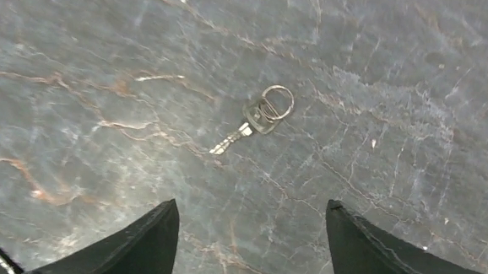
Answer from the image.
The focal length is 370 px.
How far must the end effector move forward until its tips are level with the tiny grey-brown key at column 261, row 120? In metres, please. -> Still 0.103 m.
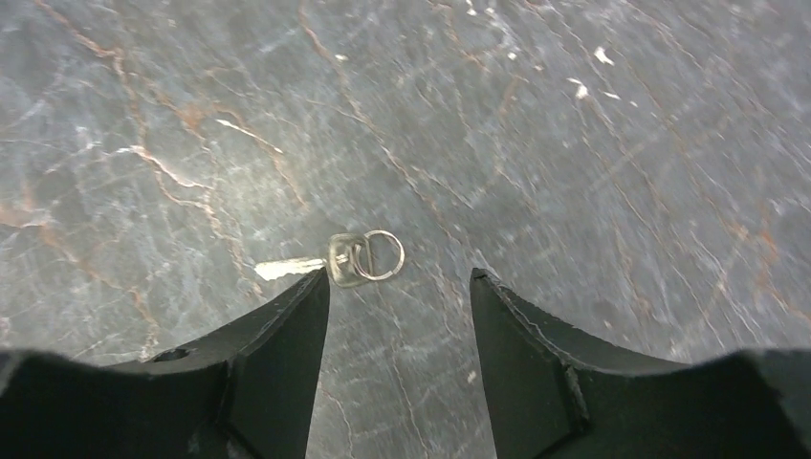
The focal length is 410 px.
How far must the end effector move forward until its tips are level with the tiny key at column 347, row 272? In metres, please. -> Still 0.026 m.
